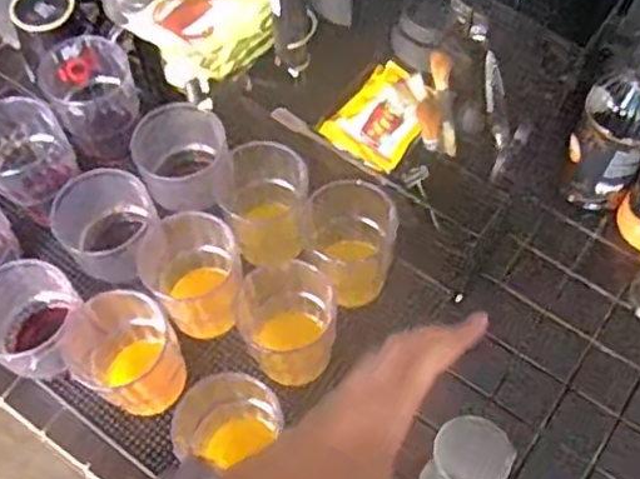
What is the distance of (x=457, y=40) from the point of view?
27.58 inches

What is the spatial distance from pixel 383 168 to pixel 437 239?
0.310ft

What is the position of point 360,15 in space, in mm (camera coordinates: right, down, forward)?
(38, -208, 695)

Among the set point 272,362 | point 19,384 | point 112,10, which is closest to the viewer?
point 272,362

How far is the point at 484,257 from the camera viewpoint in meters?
0.720

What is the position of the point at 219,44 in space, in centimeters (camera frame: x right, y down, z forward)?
(-9.3, -18.3, 70.7)

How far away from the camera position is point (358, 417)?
40.8cm

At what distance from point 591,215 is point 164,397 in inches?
17.58

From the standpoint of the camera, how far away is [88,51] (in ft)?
2.525

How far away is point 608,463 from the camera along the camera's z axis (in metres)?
0.632

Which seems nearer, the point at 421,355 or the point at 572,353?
the point at 421,355

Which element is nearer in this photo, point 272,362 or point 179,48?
point 272,362

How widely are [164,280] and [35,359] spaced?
0.124 meters

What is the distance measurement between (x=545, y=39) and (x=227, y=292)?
1.222 ft

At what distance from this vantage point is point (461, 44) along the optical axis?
2.299 ft

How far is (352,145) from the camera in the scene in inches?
26.51

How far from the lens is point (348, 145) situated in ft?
2.210

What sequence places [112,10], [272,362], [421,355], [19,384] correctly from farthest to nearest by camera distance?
[112,10]
[19,384]
[272,362]
[421,355]

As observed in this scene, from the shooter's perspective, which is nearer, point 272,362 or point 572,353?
point 272,362

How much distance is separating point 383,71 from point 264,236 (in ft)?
0.648

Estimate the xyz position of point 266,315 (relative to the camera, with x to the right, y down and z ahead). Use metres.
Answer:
(-0.047, 0.067, 0.656)

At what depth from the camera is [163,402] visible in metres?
0.625

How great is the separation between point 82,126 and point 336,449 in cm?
45.7
